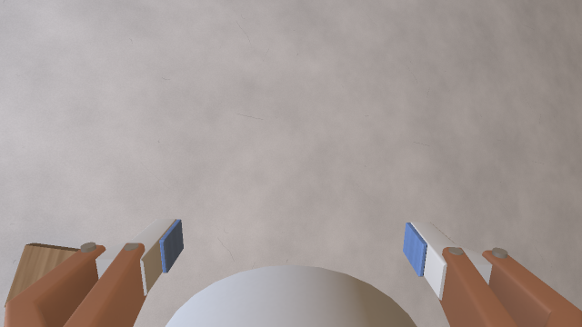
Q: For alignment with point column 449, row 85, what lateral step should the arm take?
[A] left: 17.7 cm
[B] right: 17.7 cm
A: [B] right: 17.7 cm
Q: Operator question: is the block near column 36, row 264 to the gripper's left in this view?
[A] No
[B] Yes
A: [B] Yes
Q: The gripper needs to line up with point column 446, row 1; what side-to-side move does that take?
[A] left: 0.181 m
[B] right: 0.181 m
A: [B] right: 0.181 m
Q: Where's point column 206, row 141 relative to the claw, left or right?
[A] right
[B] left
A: [B] left
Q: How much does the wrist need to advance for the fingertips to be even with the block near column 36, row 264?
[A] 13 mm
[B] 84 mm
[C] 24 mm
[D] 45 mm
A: [D] 45 mm
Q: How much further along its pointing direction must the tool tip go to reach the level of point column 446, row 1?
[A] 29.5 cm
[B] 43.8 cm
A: [A] 29.5 cm
